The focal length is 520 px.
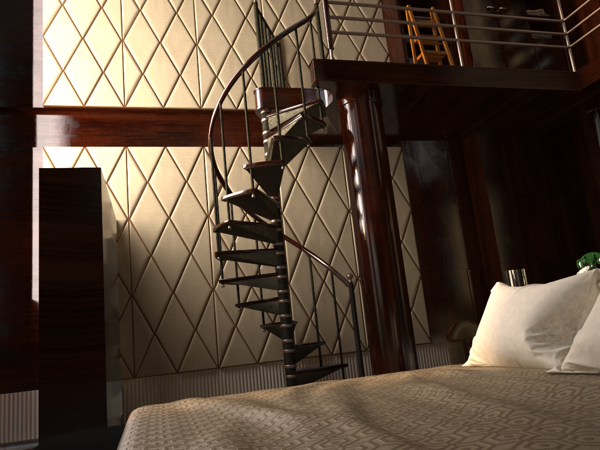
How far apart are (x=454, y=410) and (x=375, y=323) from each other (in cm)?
237

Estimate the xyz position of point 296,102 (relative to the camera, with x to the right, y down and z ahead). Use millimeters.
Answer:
(-28, -911, 3873)

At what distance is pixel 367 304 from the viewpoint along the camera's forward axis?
3.45m

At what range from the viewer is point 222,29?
4554 millimetres

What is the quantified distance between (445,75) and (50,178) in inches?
107

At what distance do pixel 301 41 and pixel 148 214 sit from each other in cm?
212

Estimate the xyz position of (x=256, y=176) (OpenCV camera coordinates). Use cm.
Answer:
(-29, -32, 347)

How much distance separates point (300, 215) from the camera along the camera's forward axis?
4351 millimetres

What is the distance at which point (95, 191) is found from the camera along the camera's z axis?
9.09 ft

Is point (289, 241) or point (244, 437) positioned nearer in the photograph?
point (244, 437)

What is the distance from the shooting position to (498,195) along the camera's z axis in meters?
4.63

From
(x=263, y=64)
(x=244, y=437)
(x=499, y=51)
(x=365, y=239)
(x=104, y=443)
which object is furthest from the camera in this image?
(x=499, y=51)

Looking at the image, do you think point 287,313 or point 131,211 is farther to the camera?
point 131,211

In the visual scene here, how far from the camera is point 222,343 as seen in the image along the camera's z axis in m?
3.95

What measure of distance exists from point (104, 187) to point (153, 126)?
148 cm

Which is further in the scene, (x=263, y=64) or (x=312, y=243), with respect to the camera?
(x=312, y=243)

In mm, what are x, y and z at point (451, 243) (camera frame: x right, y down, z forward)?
(1359, 166, 4662)

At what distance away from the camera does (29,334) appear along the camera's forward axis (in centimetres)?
365

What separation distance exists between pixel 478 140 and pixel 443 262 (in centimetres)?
115

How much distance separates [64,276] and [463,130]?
11.6 ft

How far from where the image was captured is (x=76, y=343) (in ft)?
8.47

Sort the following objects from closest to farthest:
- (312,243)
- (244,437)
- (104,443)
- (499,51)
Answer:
(244,437) → (104,443) → (312,243) → (499,51)

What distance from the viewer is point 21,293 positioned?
3.69 meters
